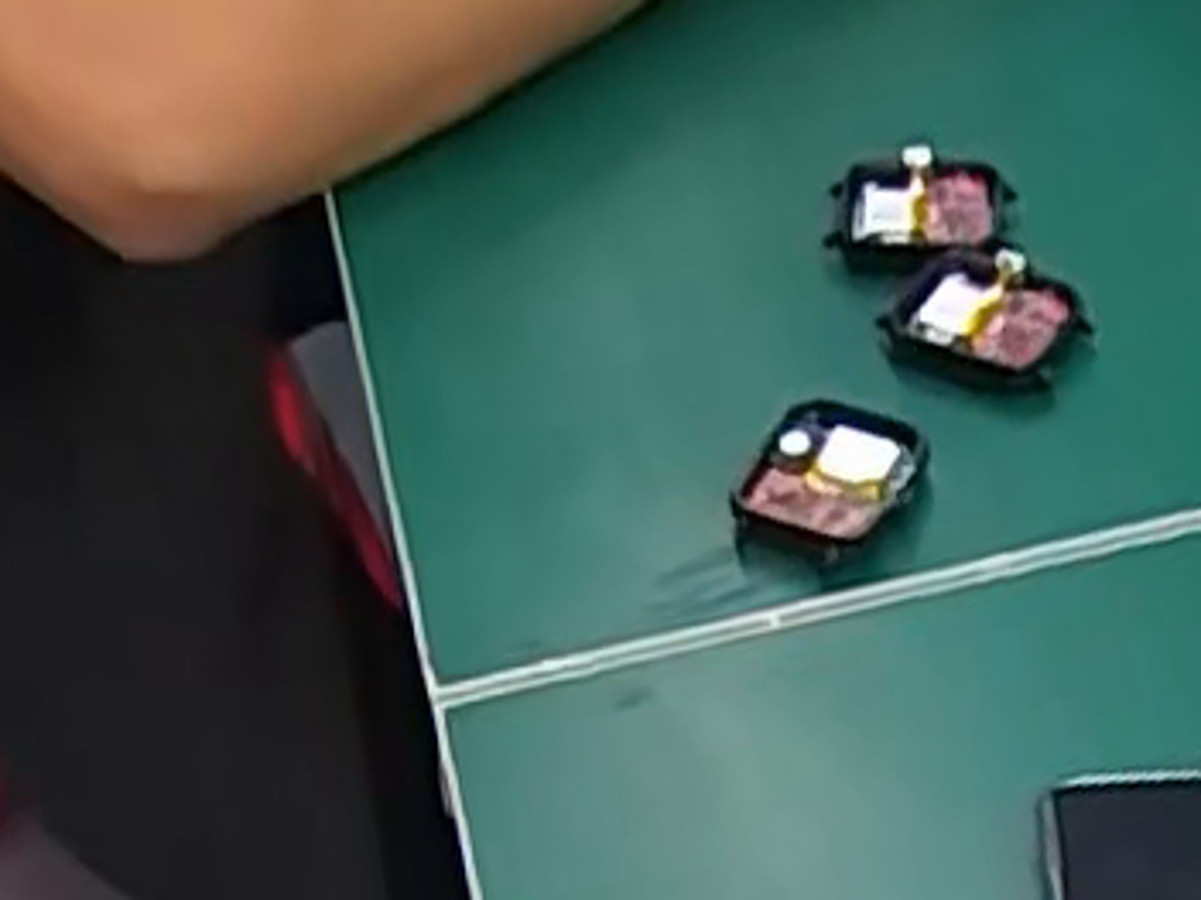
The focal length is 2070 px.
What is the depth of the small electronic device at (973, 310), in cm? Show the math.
Edge pixels: (880, 326), (1091, 326)
Actual span ≈ 5.2 cm
Span in pixels = 1091 - 880 = 211 px
Distance = focal length * actual span / span in pixels = 2070 * 5.2 / 211 = 51.0 cm
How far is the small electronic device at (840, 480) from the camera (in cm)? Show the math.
Edge pixels: (734, 490), (919, 490)
Actual span ≈ 4.3 cm
Span in pixels = 919 - 734 = 185 px
Distance = focal length * actual span / span in pixels = 2070 * 4.3 / 185 = 48.1 cm
